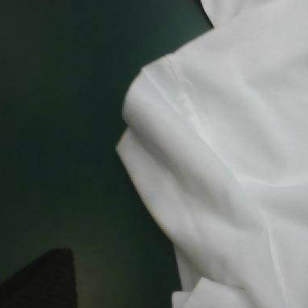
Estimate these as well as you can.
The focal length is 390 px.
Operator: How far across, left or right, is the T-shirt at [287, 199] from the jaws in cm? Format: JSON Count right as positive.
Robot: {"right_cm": 5}
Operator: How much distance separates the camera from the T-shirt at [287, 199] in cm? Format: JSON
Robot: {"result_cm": 25}
